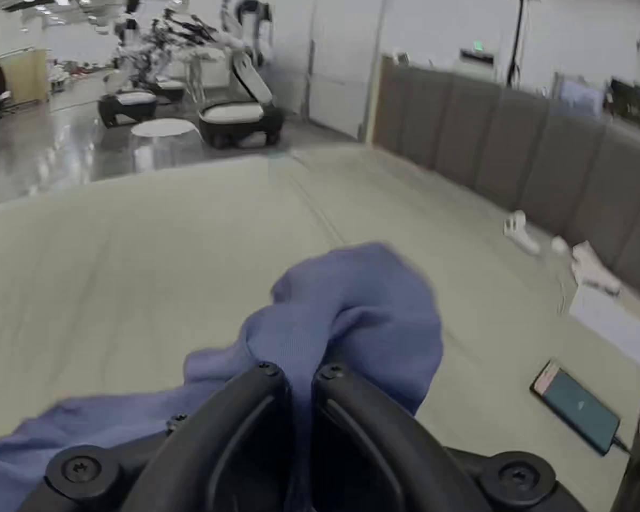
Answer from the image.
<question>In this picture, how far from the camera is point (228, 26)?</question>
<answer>~1.89 m</answer>
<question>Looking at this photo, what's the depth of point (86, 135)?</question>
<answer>~2.62 m</answer>
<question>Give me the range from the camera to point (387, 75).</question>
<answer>~0.98 m</answer>
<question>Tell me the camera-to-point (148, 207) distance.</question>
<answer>~0.60 m</answer>
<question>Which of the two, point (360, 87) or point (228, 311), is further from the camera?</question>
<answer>point (360, 87)</answer>
